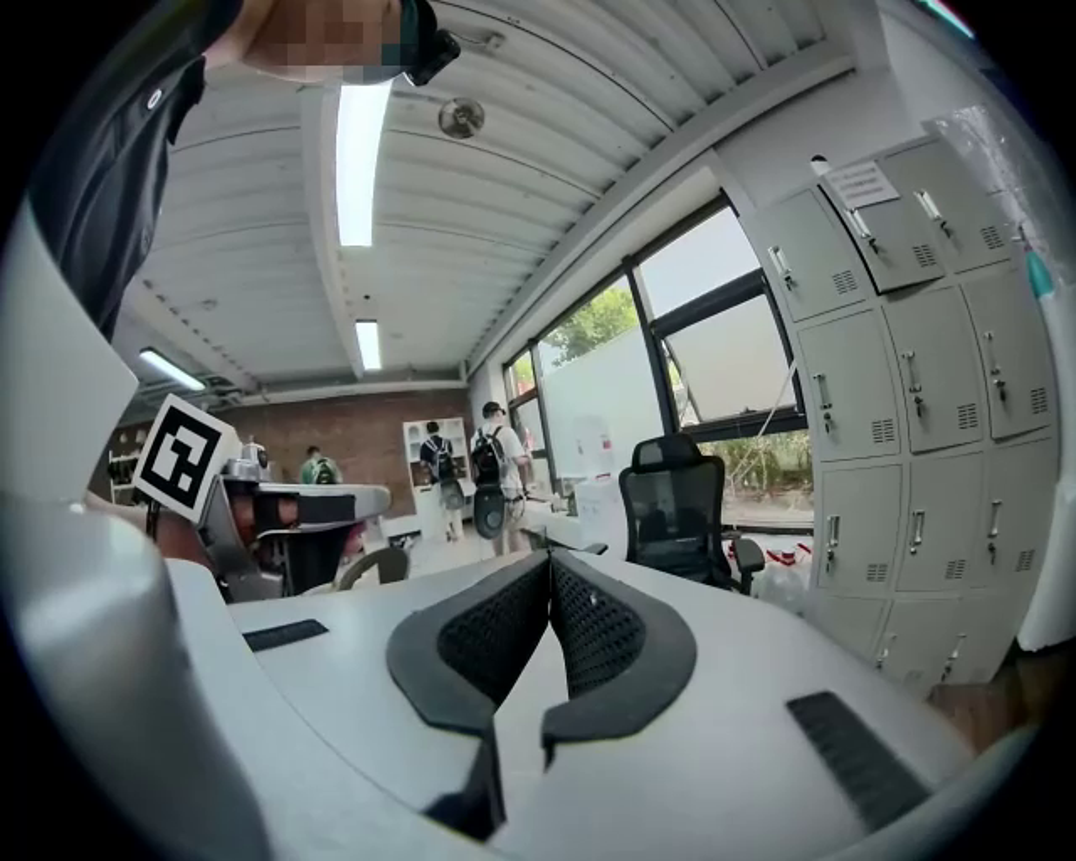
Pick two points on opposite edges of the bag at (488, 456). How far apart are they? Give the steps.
Real size ≈ 41.1 cm
Endpoints: (486, 435), (491, 484)
Size in the image = √((491 − 486)² + (484 − 435)²) = 49 px
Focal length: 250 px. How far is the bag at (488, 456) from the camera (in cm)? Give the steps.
Depth = focal length × real size ÷ size in the image = 250 × 41.1 ÷ 49 = 209.7 cm
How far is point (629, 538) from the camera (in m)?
1.13
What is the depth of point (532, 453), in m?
3.55
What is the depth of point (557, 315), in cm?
268.7
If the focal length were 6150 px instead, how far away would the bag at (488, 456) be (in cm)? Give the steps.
Depth = focal length × real size ÷ size in the image = 6150 × 41.1 ÷ 49 = 5158.5 cm
